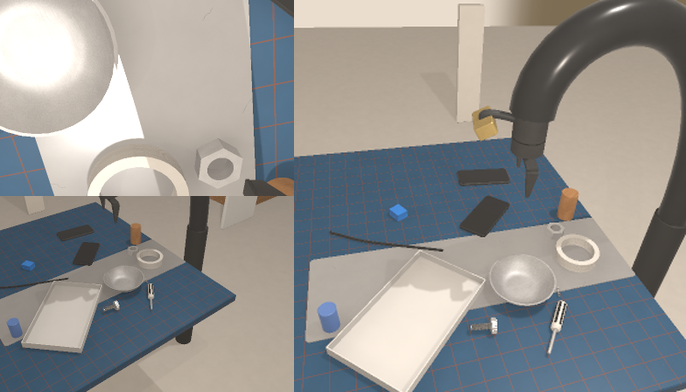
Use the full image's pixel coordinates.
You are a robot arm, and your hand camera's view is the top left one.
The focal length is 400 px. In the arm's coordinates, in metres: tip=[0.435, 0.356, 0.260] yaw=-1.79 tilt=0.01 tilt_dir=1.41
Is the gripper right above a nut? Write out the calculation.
Nut: at (222, 171)
Going straight down, the gripper lands at: (101, 33)
Error right in the image ≈ 0.116 m
Error up in the image ≈ -0.135 m
Image right, in the arm's axes = (cos(yaw), sin(yaw)) = (cos(-1.79), sin(-1.79)) = (-0.217, -0.976)
Image up, in the arm's axes = (-sin(yaw), cos(yaw)) = (0.976, -0.217)
Move = error right × image right + error up × image up = 0.116 × (-0.217, -0.976) + (-0.135) × (0.976, -0.217) = (-0.157, -0.084) m
New position = tip + move = (0.435, 0.356) + (-0.157, -0.084) = (0.278, 0.272) m
Distance to move = √((-0.157)² + (-0.084)²) = 0.178 m
Lined up (within 0.02 m)? 0.178 ≥ 0.02, so no
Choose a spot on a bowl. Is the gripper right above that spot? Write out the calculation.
Bowl: at (29, 49)
Going straight down, the gripper lands at: (101, 33)
Error right in the image ≈ -0.061 m
Error up in the image ≈ -0.017 m
Image right, in the arm's axes = (cos(yaw), sin(yaw)) = (cos(-1.79), sin(-1.79)) = (-0.217, -0.976)
Image up, in the arm's axes = (-sin(yaw), cos(yaw)) = (0.976, -0.217)
Move = error right × image right + error up × image up = -0.061 × (-0.217, -0.976) + (-0.017) × (0.976, -0.217) = (-0.003, 0.063) m
New position = tip + move = (0.435, 0.356) + (-0.003, 0.063) = (0.432, 0.419) m
Distance to move = √((-0.003)² + 0.063²) = 0.063 m
Lined up (within 0.02 m)? 0.063 ≥ 0.02, so no
